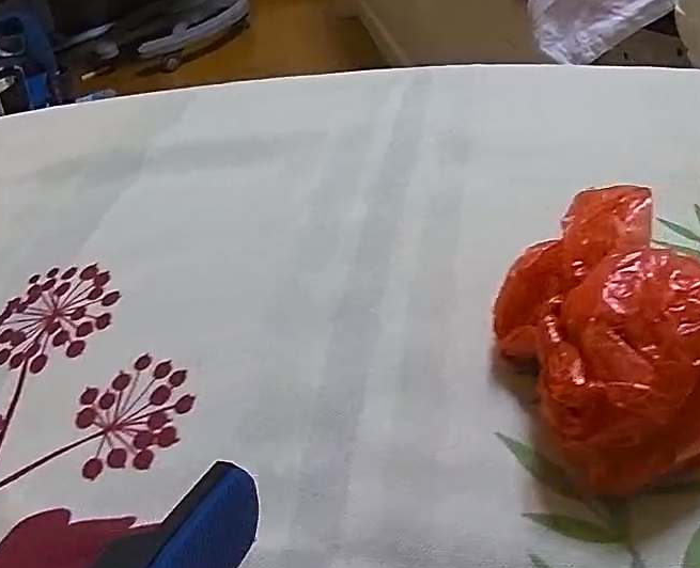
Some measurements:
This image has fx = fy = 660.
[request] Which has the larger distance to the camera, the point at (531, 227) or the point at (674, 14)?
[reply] the point at (674, 14)
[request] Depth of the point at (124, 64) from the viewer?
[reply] approx. 213.4 cm
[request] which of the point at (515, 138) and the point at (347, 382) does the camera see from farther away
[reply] the point at (515, 138)
